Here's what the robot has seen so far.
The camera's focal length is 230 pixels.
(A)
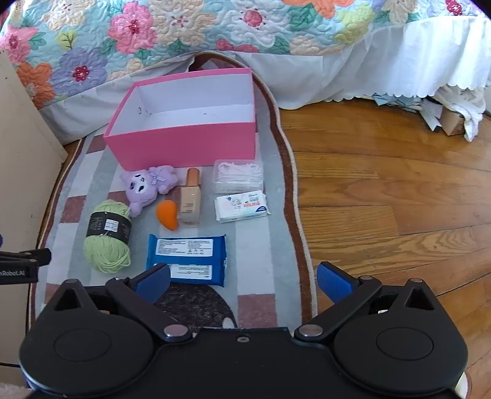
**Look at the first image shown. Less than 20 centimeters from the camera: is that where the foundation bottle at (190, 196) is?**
no

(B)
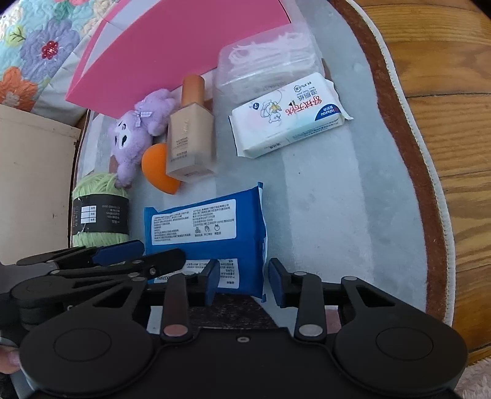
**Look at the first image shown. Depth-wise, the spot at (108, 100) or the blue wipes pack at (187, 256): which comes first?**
The blue wipes pack at (187, 256), I think.

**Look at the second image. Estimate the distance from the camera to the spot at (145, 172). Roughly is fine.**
I'd say 21 centimeters.

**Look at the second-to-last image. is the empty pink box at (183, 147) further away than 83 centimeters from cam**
no

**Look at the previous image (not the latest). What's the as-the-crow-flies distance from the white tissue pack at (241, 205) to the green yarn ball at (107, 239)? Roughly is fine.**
It comes to 22 centimeters.

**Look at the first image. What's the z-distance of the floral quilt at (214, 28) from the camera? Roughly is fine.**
37 centimeters from the camera.

